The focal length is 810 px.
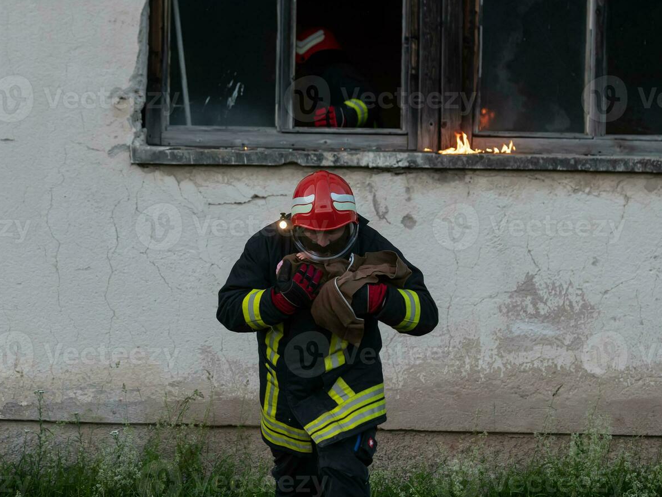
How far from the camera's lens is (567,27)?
14.4 ft

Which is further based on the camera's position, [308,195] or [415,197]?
[415,197]

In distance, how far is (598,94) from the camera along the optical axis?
174 inches

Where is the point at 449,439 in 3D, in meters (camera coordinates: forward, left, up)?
(4.20, -0.61, -0.98)

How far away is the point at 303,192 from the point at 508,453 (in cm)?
204

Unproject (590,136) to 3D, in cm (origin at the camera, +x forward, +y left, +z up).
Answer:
(437, -140, 60)

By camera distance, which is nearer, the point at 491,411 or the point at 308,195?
the point at 308,195

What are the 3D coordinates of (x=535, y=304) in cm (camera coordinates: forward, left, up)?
(417, -105, -29)

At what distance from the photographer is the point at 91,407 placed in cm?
414

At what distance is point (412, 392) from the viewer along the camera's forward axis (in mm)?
4163

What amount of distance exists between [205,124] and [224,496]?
192cm

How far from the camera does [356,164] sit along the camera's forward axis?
162 inches

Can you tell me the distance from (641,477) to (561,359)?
2.20 feet

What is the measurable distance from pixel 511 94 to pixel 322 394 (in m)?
2.22

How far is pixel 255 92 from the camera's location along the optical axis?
4.40 meters

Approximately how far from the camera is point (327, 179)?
300 cm

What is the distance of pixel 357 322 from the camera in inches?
113

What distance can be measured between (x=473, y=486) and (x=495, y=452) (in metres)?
0.36

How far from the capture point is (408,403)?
4159 mm

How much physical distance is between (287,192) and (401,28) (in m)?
1.16

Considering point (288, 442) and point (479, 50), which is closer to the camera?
point (288, 442)
